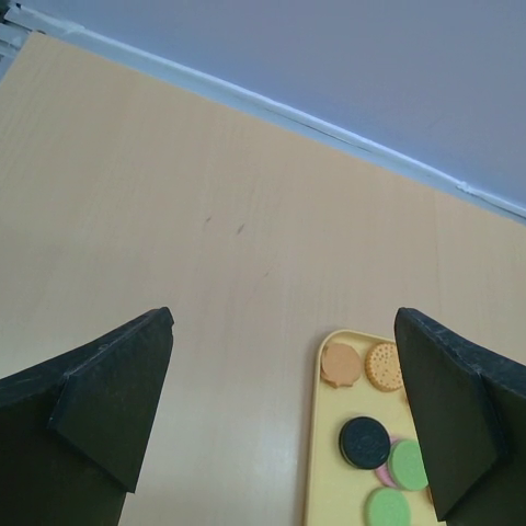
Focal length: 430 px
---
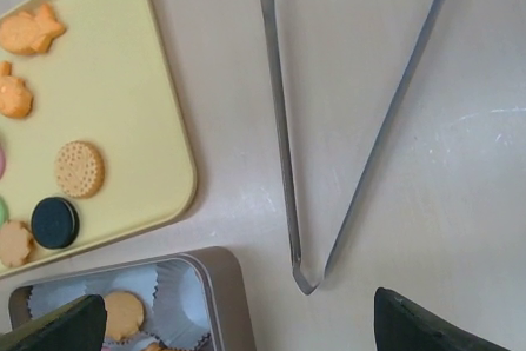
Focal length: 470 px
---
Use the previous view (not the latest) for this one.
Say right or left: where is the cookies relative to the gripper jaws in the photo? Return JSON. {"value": "right"}
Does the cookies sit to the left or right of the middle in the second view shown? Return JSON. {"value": "left"}
